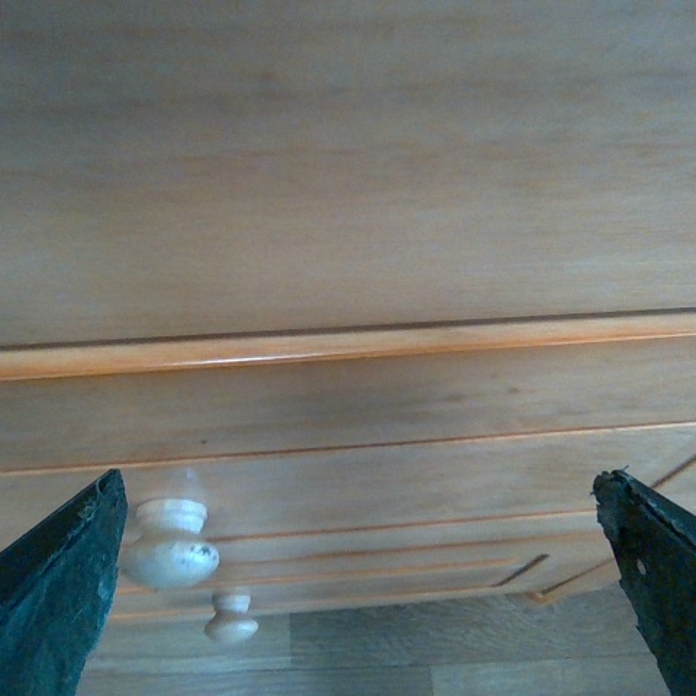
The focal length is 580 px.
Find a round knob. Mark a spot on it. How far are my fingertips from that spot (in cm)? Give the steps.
Where the fingertips would meet: pixel (352, 485), depth ≈ 10.0 cm
Round knob: pixel (171, 557), depth ≈ 14.0 cm
Forward = object depth − fingertip depth = 14.0 − 10.0 = 4.0 cm
Right of the fingertips ≈ -4.1 cm
Down from the fingertips ≈ 2.7 cm
Straight-line distance = √(forward² + right² + down²) = √(4.0² + (-4.1)² + 2.7²) = 6.3 cm
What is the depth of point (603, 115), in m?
0.061
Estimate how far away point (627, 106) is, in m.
0.060
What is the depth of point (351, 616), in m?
0.447
